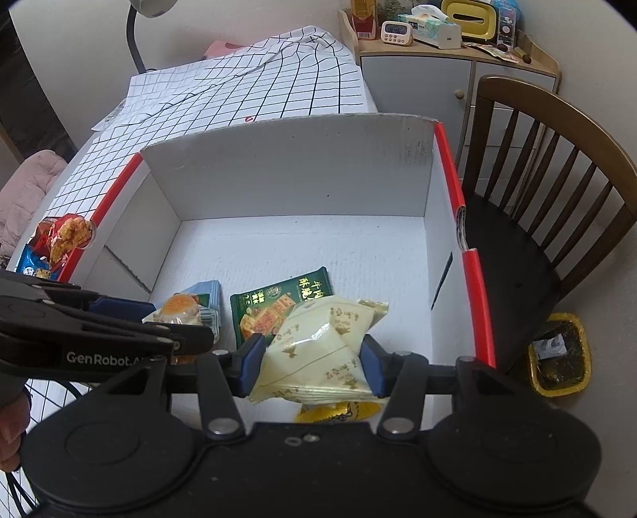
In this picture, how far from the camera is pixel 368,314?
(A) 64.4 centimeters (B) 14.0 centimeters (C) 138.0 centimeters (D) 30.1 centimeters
B
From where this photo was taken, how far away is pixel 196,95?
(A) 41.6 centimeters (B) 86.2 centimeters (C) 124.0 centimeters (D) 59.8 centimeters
D
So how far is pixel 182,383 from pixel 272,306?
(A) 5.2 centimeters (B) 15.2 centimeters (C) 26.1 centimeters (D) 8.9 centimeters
B
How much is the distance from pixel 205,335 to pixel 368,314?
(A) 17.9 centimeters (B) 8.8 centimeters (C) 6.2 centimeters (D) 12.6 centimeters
B
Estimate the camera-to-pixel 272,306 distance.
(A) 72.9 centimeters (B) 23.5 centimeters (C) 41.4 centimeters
B
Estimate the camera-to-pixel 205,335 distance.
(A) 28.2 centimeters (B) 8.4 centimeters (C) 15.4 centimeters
C
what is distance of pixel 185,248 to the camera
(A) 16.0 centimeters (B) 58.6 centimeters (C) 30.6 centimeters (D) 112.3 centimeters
C
